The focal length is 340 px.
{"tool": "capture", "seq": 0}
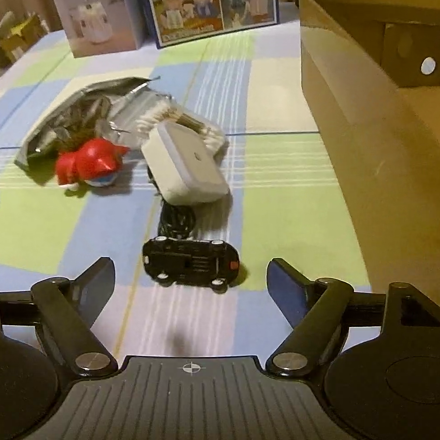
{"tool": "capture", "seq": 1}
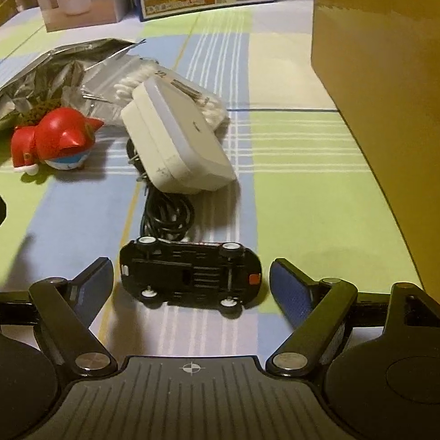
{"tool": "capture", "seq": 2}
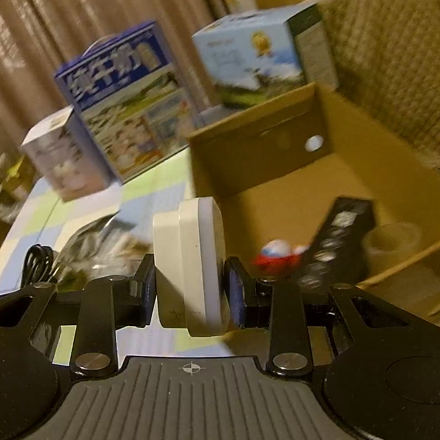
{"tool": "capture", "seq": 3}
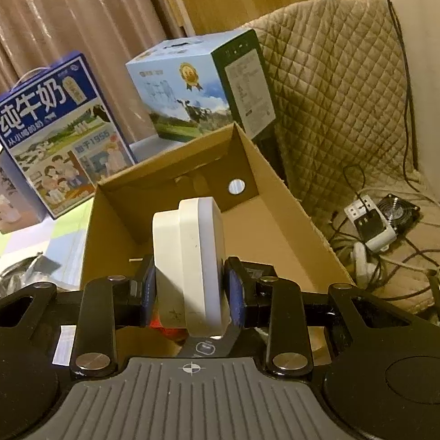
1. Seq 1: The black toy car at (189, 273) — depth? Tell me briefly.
Around 6.0 inches.
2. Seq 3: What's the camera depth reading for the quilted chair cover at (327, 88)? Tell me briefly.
Maybe 28.9 inches.
